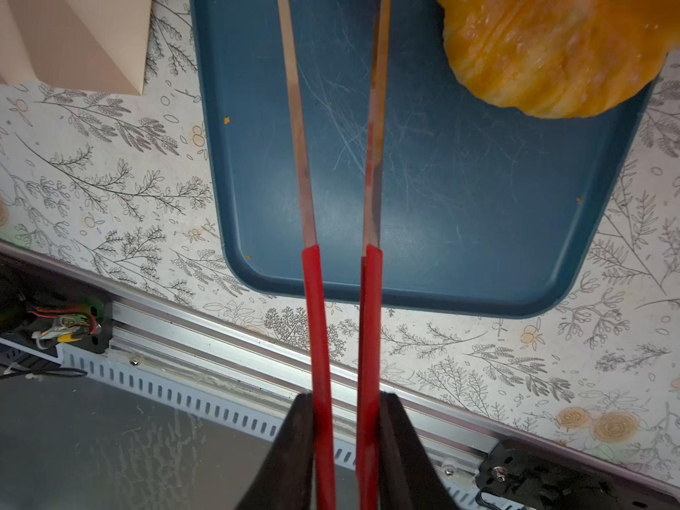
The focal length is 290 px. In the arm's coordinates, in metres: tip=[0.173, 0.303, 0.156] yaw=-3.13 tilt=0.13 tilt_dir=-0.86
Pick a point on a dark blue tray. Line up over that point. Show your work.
Dark blue tray: pixel (497, 181)
Where the gripper would land: (341, 415)
Gap right in the image ≈ 0.097 m
Gap up in the image ≈ 0.054 m
Image right, in the arm's axes = (cos(yaw), sin(yaw)) = (cos(-3.13), sin(-3.13)) = (-1.000, -0.012)
Image up, in the arm's axes = (-sin(yaw), cos(yaw)) = (0.012, -1.000)
Move = gap right × image right + gap up × image up = 0.097 × (-1.000, -0.012) + 0.054 × (0.012, -1.000) = (-0.096, -0.055) m
Target = tip + move = (0.173, 0.303) + (-0.096, -0.055) = (0.077, 0.248) m
Length of the move = √((-0.096)² + (-0.055)²) = 0.111 m
Lined up to begin with (within 0.02 m)? 0.111 ≥ 0.02, so no
